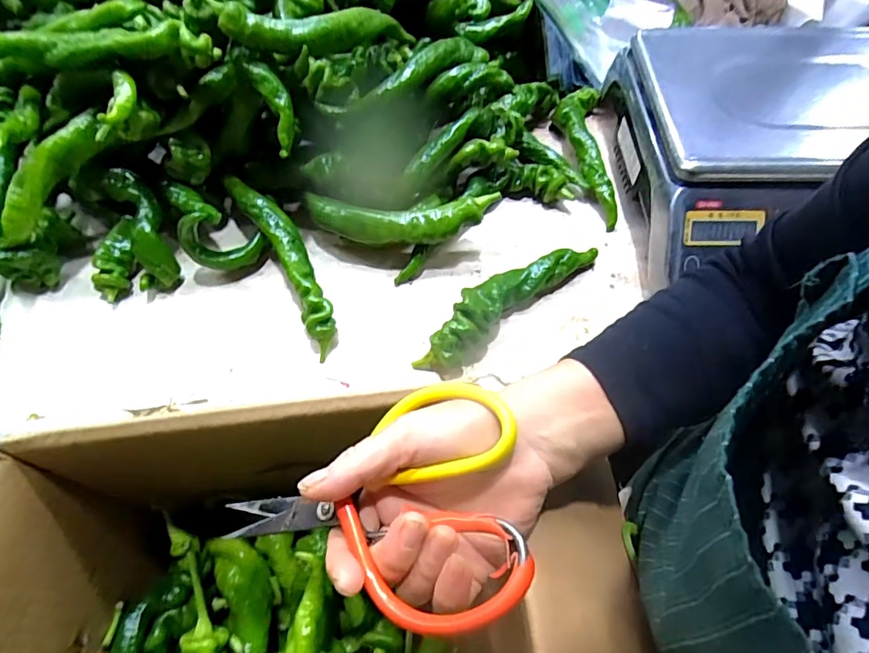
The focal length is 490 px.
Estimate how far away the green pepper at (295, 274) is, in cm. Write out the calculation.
Edges: (229, 175), (328, 354)
Real size ≈ 20.7 cm
Size in the image = √((328 − 229)² + (354 − 175)²) = 205 px
Distance = focal length × real size / size in the image = 490 × 20.7 / 205 = 49.5 cm
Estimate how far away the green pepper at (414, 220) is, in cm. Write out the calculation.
Edges: (304, 200), (500, 200)
Real size ≈ 19.9 cm
Size in the image = 500 − 304 = 196 px
Distance = focal length × real size / size in the image = 490 × 19.9 / 196 = 49.8 cm
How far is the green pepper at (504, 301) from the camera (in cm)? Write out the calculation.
Edges: (414, 368), (570, 248)
Real size ≈ 19.5 cm
Size in the image = √((570 − 414)² + (368 − 248)²) = 197 px
Distance = focal length × real size / size in the image = 490 × 19.5 / 197 = 48.5 cm
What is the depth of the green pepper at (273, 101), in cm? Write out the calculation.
Edges: (250, 61), (290, 153)
Real size ≈ 8.8 cm
Size in the image = √((290 − 250)² + (153 − 61)²) = 100 px
Distance = focal length × real size / size in the image = 490 × 8.8 / 100 = 43.1 cm
